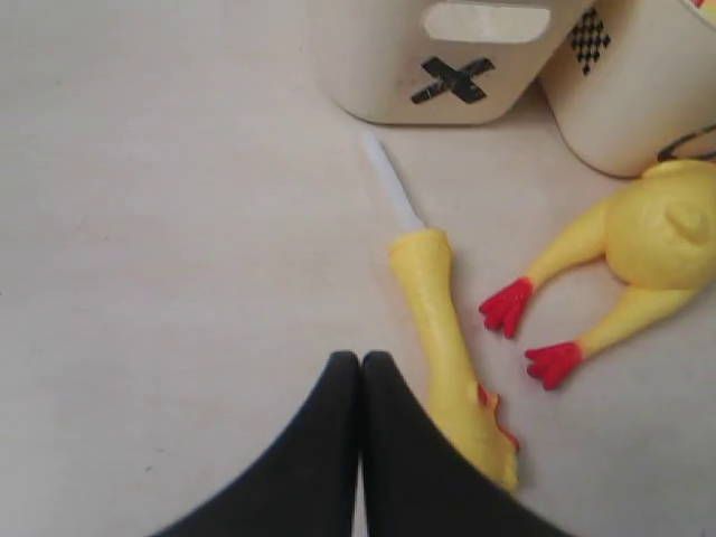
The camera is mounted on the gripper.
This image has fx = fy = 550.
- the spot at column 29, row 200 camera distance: 32.8 centimetres
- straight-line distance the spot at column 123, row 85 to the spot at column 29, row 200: 10.4 centimetres
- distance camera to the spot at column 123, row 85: 38.0 centimetres
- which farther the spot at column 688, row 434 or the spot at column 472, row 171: the spot at column 472, row 171
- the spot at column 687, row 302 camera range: 35.7 centimetres
